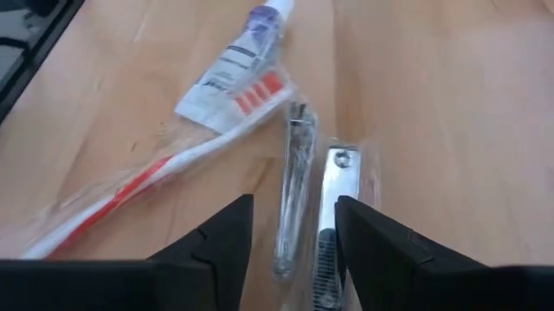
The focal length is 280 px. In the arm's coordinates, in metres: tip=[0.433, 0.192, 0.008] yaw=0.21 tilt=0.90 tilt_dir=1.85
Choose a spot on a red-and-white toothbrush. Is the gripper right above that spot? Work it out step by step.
Red-and-white toothbrush: pixel (180, 161)
Where the gripper would land: (301, 212)
Gap right in the picture ~ -0.059 m
Gap up in the picture ~ 0.030 m
Picture right, in the arm's axes = (cos(yaw), sin(yaw)) = (cos(0.21), sin(0.21)) = (0.978, 0.208)
Picture up, in the arm's axes = (-sin(yaw), cos(yaw)) = (-0.208, 0.978)
Move = gap right * picture right + gap up * picture up = -0.059 * (0.978, 0.208) + 0.030 * (-0.208, 0.978) = (-0.064, 0.017) m
New position = tip + move = (0.433, 0.192) + (-0.064, 0.017) = (0.369, 0.209) m
Distance to move = sqrt((-0.064)**2 + 0.017**2) = 0.066 m
Lined up (within 0.02 m)? 0.066 >= 0.02, so no
